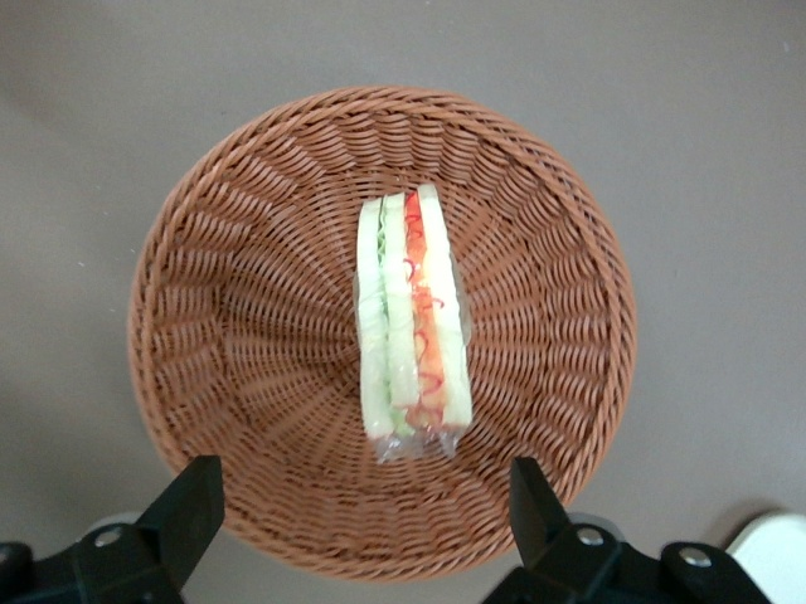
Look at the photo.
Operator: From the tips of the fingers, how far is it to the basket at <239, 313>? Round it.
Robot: roughly 0.19 metres
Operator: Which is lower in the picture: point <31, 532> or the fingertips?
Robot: point <31, 532>
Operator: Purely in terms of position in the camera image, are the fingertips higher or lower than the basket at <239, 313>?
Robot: lower
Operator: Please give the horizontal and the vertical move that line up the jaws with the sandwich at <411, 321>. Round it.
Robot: right by 0.01 metres / up by 0.04 metres
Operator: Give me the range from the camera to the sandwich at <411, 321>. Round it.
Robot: roughly 0.22 metres
